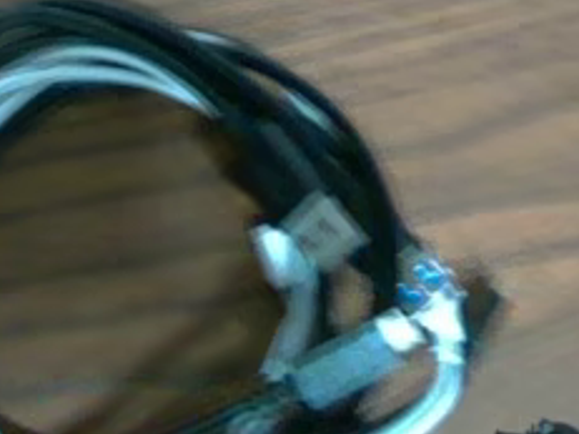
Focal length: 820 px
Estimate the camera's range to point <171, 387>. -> roughly 186 mm
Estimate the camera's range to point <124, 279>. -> roughly 188 mm
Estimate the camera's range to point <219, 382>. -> roughly 189 mm
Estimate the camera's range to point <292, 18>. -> roughly 218 mm
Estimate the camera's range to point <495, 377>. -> roughly 210 mm
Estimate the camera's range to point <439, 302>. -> roughly 191 mm
